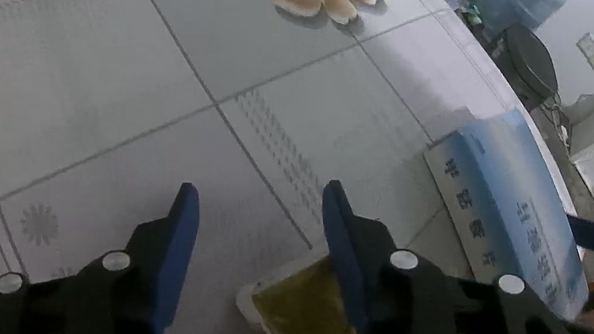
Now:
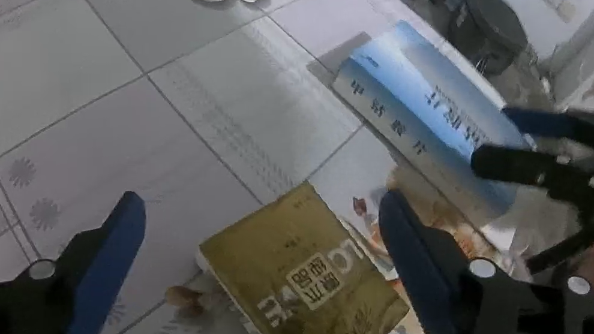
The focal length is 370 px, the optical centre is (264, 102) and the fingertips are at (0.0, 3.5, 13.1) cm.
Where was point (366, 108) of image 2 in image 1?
[451, 195]
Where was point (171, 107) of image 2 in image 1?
[246, 156]
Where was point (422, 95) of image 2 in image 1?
[514, 200]
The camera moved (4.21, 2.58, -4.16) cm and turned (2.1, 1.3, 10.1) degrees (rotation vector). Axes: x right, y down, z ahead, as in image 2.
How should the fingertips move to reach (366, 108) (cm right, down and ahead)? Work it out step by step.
In image 1: (451, 195)
Lens distortion: too large to triangulate
Depth by eye ≈ 20.9 cm
Right of the camera ≈ 6.0 cm
Down from the camera ≈ 0.4 cm
From the fingertips = (right, down, depth) - fingertips = (6.0, 0.4, 20.9) - (0.0, 3.5, 13.1) = (6.0, -3.1, 7.8) cm
Is that point where the fingertips would close? no
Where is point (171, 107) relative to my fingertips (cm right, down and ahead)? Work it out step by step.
In image 1: (246, 156)
Lens distortion: small
With the camera's turn undone = (246, 156) rotated by (-2.1, -1.3, -10.1) degrees = (249, 173)
Disparity in x = 249 - 171 = 78 px
Pixels from centre = 249 - 264 = -15 px
Depth = (focal length × move right - pixels from centre × move ahead) / disparity = (370 × 4.21 - (-15) × (-4.16)) / 78 = (1557.7 - 62.4) / 78 = 1495.3 / 78 = 19.2 cm
Right of the camera = (x - centre x) × depth / focal length = (171 - 264) × 19.2 / 370 = -4.8 cm
Down from the camera = (y - centre y) × depth / focal length = (107 - 102) × 19.2 / 370 = 0.3 cm
From the fingertips = (right, down, depth) - fingertips = (-4.8, 0.3, 19.2) - (0.0, 3.5, 13.1) = (-4.8, -3.2, 6.1) cm
Is that point where the fingertips would close? no
